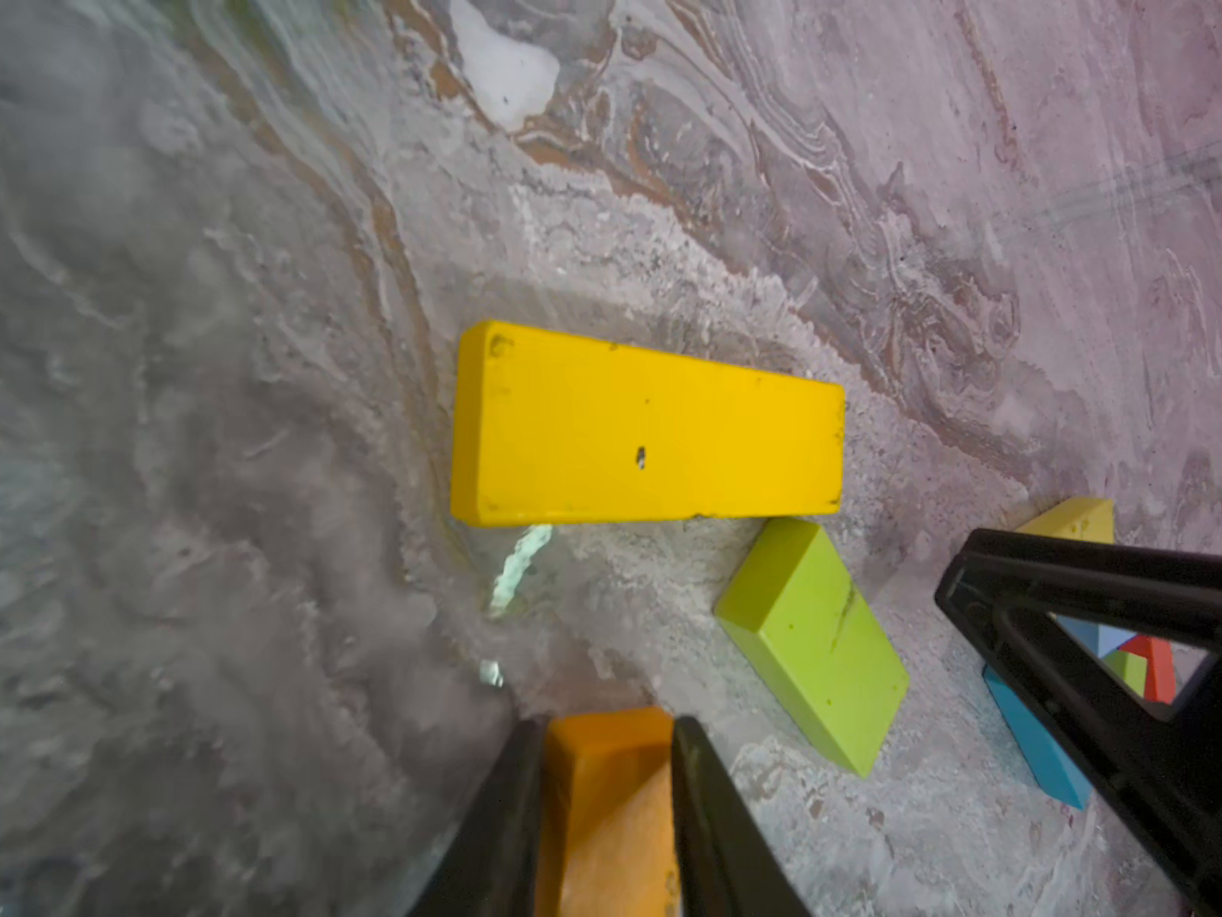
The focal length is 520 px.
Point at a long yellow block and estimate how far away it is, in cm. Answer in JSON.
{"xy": [601, 431], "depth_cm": 8.8}
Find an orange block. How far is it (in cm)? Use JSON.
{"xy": [606, 854], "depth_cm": 9.1}
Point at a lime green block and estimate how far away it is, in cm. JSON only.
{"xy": [794, 613], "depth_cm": 11.6}
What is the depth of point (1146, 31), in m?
0.29
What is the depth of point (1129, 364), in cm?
29.0
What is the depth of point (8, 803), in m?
0.06
